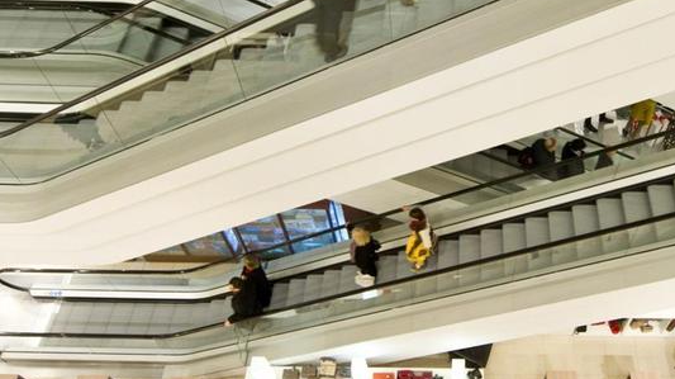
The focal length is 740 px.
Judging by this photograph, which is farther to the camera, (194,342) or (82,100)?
(194,342)

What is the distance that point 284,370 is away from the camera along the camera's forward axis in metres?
9.53

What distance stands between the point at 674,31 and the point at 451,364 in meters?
5.85

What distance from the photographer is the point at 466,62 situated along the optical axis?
5012 millimetres

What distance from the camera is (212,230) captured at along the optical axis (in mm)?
7265

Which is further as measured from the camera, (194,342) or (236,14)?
(194,342)

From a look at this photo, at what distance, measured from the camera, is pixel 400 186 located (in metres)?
8.39

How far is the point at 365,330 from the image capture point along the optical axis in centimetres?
870

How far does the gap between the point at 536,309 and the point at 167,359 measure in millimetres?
5173

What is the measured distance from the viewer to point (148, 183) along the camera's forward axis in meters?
6.79

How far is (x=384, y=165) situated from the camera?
6.22 metres

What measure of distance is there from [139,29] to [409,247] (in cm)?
348

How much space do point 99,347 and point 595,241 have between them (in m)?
6.63

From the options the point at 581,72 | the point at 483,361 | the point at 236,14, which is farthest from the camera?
the point at 483,361

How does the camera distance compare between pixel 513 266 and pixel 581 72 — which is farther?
pixel 513 266

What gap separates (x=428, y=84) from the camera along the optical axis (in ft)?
17.3

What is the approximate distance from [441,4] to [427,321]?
4.10 m

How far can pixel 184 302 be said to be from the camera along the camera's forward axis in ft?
35.5

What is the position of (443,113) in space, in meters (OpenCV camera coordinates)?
(0.82, -0.58, 5.55)

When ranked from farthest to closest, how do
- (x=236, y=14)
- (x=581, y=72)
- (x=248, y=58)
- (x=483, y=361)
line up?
(x=483, y=361)
(x=236, y=14)
(x=248, y=58)
(x=581, y=72)

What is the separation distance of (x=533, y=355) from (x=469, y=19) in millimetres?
6146

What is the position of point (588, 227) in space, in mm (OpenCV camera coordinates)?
(2667, 410, 7636)

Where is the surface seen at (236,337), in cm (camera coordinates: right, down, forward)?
(-114, 175, 969)
